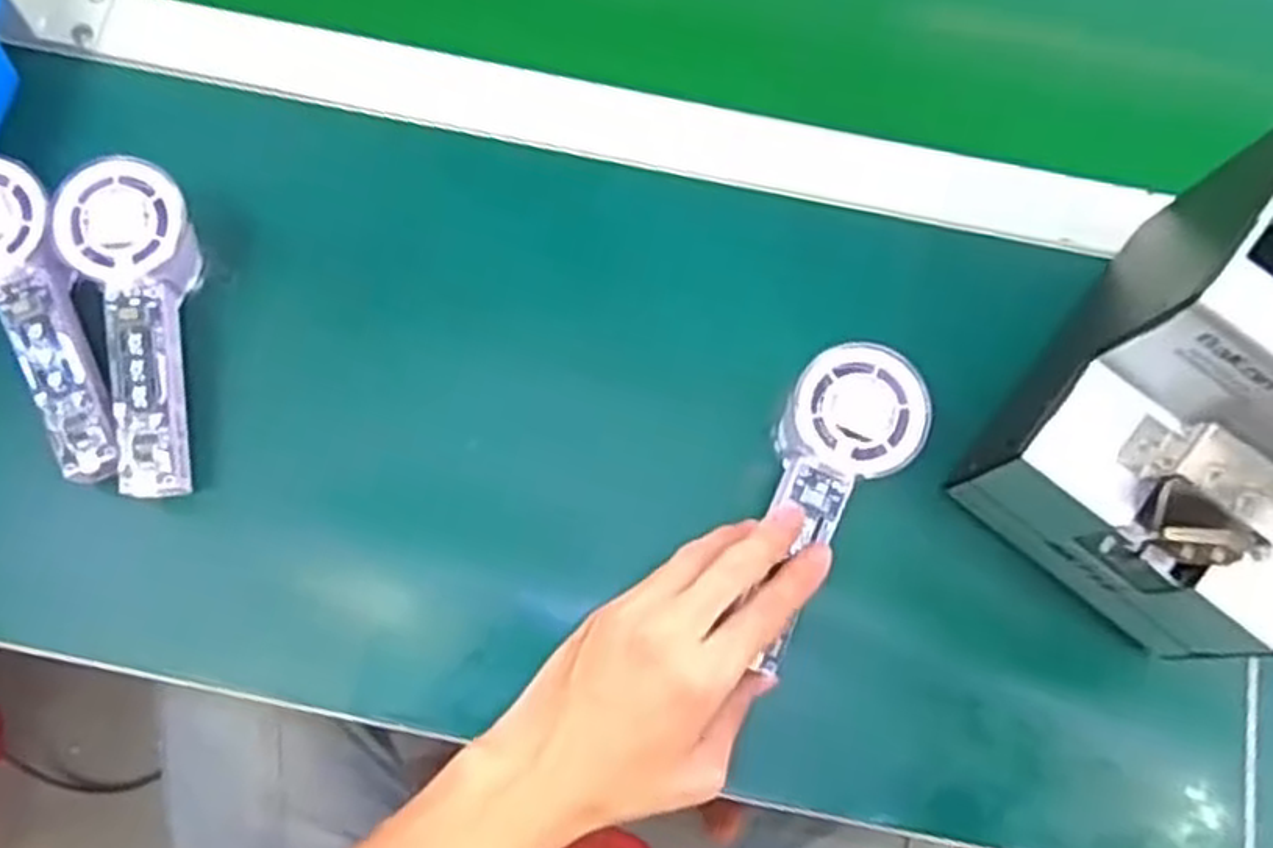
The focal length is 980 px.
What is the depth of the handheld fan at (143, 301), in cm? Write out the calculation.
Endpoints: (101, 159), (189, 494)
Real span ≈ 16.0 cm
Apparent span = √((189 - 101)² + (494 - 159)²) = 346 px
Depth = focal length · real span / apparent span = 980 · 16.0 / 346 = 45.3 cm
